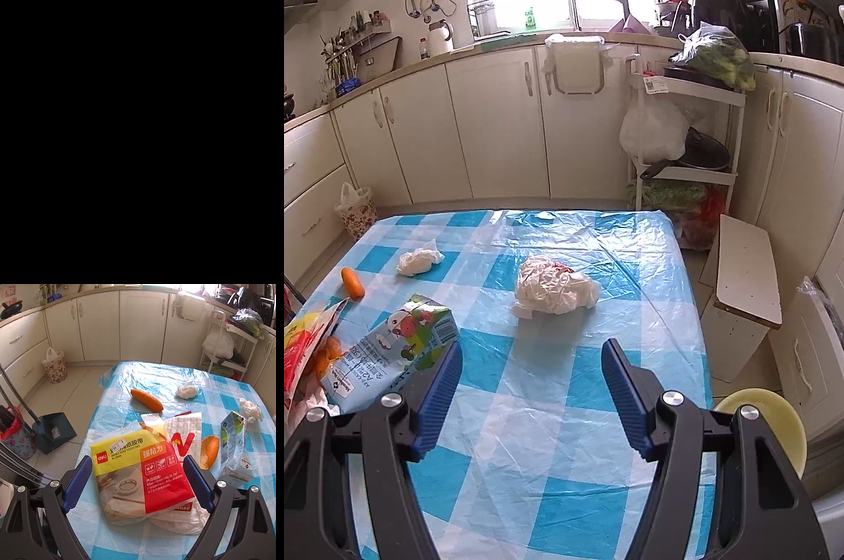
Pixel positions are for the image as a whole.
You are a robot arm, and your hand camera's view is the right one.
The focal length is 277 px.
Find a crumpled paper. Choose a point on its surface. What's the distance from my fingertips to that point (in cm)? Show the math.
Where the fingertips would meet: pixel (534, 353), depth ≈ 12.9 cm
Crumpled paper: pixel (555, 291), depth ≈ 22.8 cm
Forward = object depth - fingertip depth = 22.8 - 12.9 = 9.9 cm
Right of the fingertips ≈ 1.8 cm
Down from the fingertips ≈ -2.5 cm
Distance = √(forward² + right² + down²) = √(9.9² + 1.8² + (-2.5)²) = 10.4 cm
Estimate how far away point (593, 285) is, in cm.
24.8
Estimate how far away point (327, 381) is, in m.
0.16
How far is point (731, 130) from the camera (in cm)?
71.5
